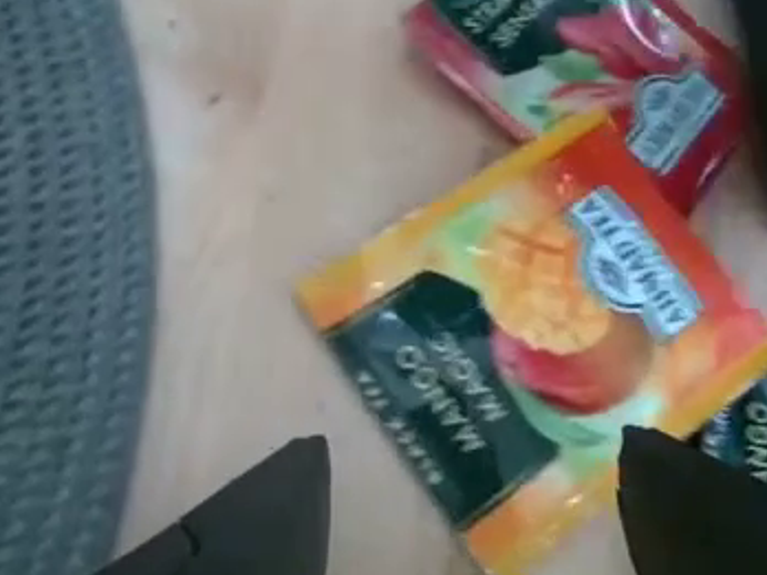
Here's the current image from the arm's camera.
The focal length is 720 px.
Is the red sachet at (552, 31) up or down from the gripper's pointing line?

up

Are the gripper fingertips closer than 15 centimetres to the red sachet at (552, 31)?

yes

